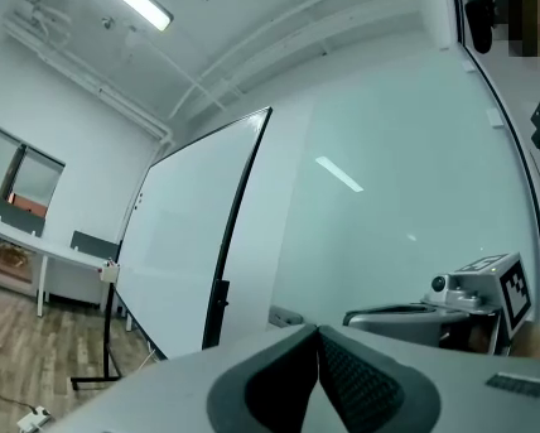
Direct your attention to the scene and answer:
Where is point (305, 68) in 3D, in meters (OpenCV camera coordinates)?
(0.311, -1.605, 1.772)

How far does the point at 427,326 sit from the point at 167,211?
0.93 metres

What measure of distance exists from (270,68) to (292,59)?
30.1 cm

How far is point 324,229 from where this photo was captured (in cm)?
74.2

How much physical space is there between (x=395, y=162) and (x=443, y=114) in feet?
1.17

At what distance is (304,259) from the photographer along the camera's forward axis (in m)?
0.74

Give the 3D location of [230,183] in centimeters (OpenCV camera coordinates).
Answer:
(-11.9, -9.7, 57.6)

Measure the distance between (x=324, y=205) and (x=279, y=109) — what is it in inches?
49.68

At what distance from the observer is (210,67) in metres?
2.20

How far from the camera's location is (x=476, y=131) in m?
0.44

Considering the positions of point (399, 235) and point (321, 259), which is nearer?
point (399, 235)

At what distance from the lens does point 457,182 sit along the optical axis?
1.473 ft

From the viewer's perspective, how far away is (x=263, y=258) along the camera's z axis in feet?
2.92

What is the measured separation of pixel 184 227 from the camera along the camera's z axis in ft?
2.19

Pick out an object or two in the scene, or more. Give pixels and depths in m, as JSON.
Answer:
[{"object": "white board", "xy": [184, 249], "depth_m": 0.620}]

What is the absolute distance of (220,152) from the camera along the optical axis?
0.70m

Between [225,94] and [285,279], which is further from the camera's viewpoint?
[225,94]

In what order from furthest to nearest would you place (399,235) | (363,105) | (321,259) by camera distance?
1. (363,105)
2. (321,259)
3. (399,235)
